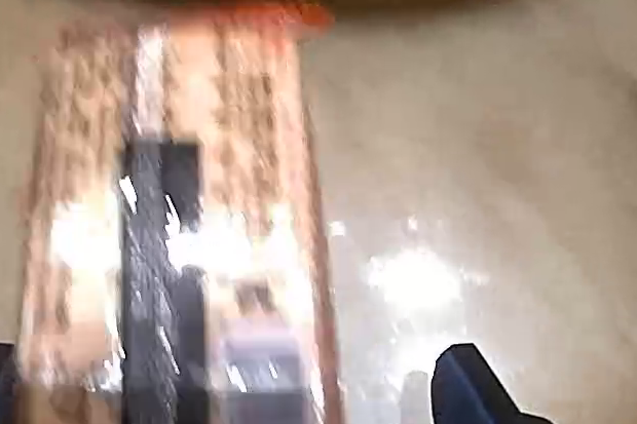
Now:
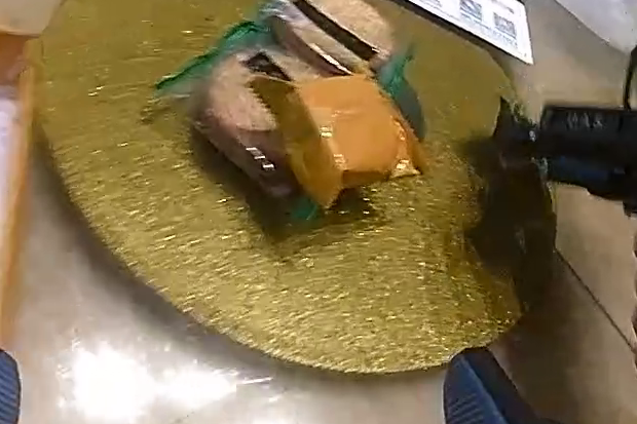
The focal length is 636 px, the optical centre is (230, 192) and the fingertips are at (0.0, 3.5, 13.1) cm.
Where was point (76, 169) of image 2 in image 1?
out of view
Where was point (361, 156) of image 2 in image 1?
out of view
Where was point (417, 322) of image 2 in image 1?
out of view
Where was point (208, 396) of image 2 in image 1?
[168, 62]
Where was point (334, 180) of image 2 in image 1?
out of view
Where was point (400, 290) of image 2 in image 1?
out of view
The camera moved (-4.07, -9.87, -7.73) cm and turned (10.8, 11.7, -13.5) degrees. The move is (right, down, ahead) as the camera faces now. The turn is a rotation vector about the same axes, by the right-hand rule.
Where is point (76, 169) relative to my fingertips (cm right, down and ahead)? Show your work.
In image 1: out of view, so can't triangulate
Depth by eye ≈ 28.2 cm
Right of the camera ≈ -7.0 cm
Down from the camera ≈ -1.0 cm
Offset = (right, down, depth) − fingertips = (-7.0, -1.0, 28.2) − (0.0, 3.5, 13.1) = (-7.0, -4.5, 15.1) cm
Would the fingertips close on that exact spot? no
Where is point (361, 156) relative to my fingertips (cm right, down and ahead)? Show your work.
In image 1: out of view, so can't triangulate
Depth by eye ≈ 26.9 cm
Right of the camera = (x − centre x) × depth ÷ focal length = (361 − 230) × 26.9 ÷ 636 = 5.5 cm
Down from the camera = (y − centre y) × depth ÷ focal length = (156 − 192) × 26.9 ÷ 636 = -1.5 cm
Offset = (right, down, depth) − fingertips = (5.5, -1.5, 26.9) − (0.0, 3.5, 13.1) = (5.5, -5.0, 13.8) cm
Would the fingertips close on that exact spot? no
